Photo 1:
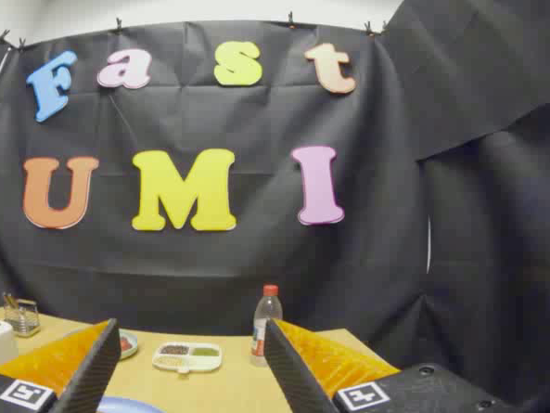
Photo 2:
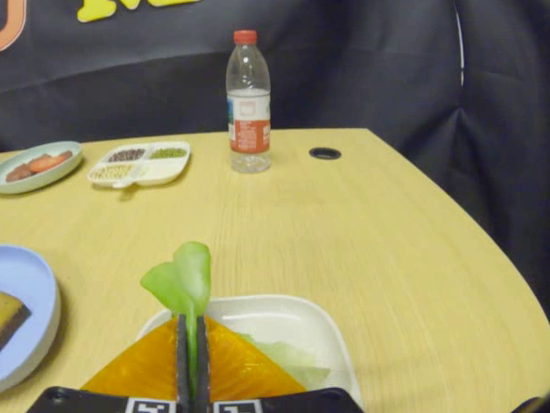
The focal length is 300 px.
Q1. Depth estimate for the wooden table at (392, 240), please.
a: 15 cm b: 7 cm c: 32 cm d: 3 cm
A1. c: 32 cm

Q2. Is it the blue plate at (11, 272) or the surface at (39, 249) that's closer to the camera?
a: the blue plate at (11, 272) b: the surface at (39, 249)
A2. a: the blue plate at (11, 272)

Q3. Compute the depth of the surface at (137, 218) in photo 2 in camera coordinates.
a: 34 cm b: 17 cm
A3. a: 34 cm

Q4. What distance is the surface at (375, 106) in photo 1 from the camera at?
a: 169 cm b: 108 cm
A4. b: 108 cm

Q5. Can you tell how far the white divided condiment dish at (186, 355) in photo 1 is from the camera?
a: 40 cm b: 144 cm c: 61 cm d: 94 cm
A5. c: 61 cm

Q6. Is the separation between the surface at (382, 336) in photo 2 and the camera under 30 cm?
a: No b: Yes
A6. b: Yes

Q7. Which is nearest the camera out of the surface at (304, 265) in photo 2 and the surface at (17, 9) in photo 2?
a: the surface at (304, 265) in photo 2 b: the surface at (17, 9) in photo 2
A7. a: the surface at (304, 265) in photo 2

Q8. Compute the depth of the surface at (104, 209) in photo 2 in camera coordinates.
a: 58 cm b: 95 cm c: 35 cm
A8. c: 35 cm

